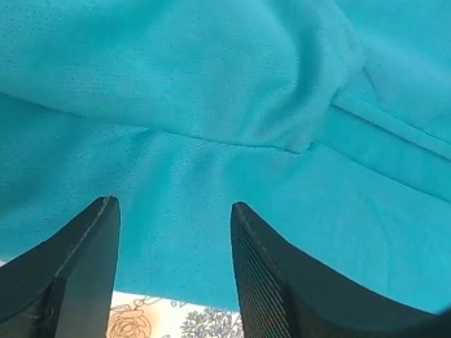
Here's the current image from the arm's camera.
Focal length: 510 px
(1) How far away does the teal fabric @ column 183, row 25 sit from the point where this was shot?
Solution: 19.5 cm
(2) Which way is the teal fabric from the fingertips, left or right, and how far?
Solution: Right: 0.4 cm
